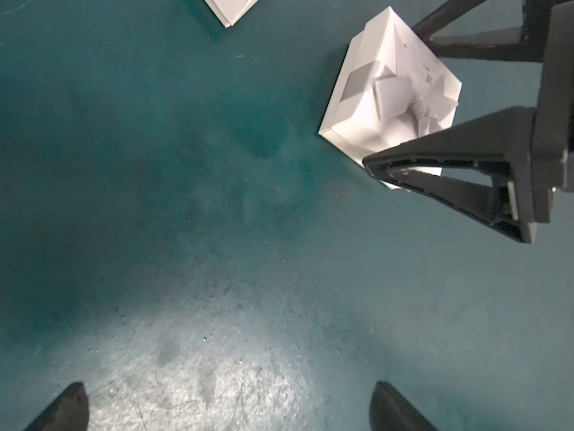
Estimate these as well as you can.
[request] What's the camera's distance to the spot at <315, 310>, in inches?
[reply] around 8 inches
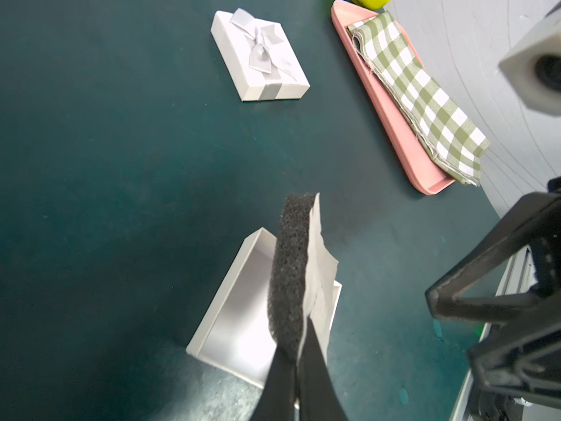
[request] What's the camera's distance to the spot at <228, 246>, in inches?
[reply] around 7 inches
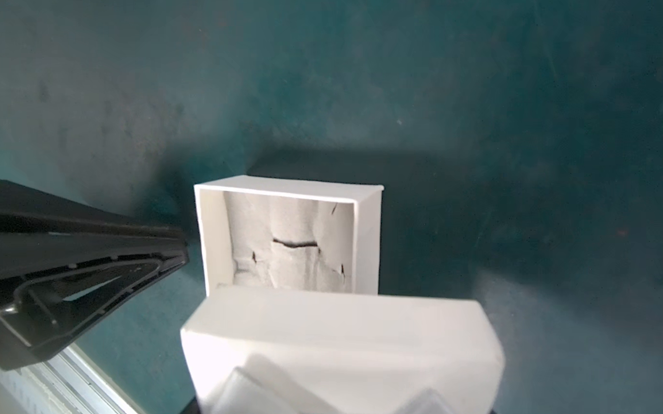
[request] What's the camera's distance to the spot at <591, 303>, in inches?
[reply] around 5 inches
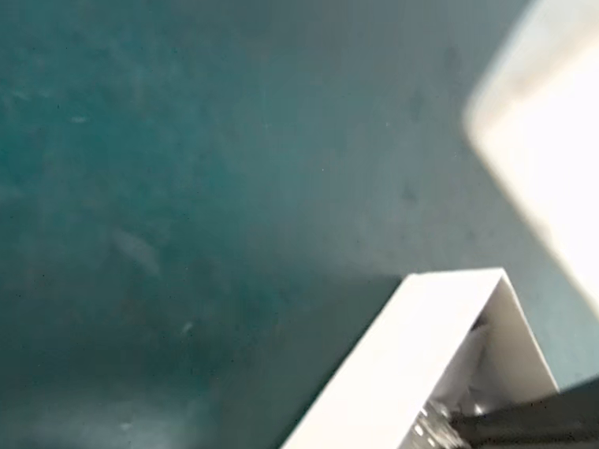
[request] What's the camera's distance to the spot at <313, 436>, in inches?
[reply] around 4 inches
